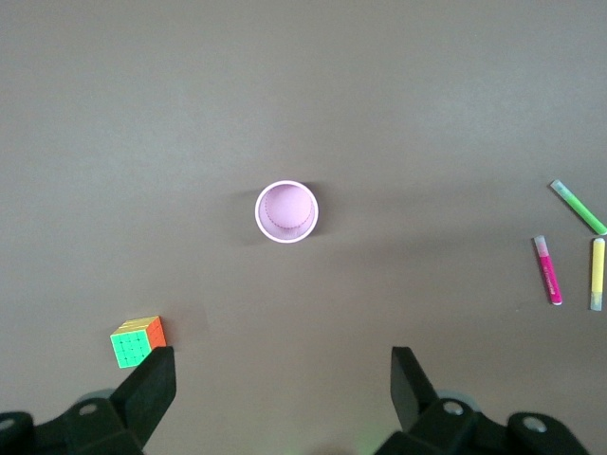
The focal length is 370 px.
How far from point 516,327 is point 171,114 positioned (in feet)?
2.330

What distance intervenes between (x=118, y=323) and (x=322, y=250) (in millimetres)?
389

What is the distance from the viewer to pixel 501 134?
23.98 inches

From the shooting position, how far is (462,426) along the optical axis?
97mm

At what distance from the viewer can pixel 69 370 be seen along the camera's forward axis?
0.666 m

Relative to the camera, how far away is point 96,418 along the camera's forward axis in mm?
101

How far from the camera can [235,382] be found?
67.7 cm

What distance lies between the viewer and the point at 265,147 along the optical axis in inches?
23.84

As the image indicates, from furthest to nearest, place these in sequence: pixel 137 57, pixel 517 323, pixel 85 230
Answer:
pixel 517 323 → pixel 85 230 → pixel 137 57

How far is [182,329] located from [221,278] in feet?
0.396

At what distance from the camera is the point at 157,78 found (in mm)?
584

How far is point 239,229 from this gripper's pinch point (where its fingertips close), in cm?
48.0

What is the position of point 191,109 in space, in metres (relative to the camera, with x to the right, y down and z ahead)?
(-0.187, -0.198, 0.593)

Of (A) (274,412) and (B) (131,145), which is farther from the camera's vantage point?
(A) (274,412)

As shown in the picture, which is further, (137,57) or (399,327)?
(399,327)

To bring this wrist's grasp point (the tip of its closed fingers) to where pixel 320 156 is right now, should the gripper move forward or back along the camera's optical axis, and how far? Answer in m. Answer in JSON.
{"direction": "forward", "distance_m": 0.445}

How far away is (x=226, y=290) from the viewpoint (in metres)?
0.646

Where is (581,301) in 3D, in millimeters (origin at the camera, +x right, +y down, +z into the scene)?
(501, 128, 662)

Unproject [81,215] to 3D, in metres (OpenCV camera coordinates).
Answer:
(-0.382, -0.027, 0.618)

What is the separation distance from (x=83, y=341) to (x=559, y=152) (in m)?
0.894

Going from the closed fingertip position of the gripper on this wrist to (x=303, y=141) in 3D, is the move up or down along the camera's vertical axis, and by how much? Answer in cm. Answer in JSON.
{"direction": "up", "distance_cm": 21.0}

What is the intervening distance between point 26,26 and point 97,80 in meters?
0.126

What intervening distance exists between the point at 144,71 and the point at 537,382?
886mm

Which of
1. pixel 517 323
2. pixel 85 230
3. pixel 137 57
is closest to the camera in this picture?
pixel 137 57

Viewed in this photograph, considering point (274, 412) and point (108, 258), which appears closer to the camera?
point (108, 258)

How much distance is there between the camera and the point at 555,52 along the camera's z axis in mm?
589

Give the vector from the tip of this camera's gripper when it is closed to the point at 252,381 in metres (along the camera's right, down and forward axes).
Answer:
(-0.089, 0.215, 0.513)
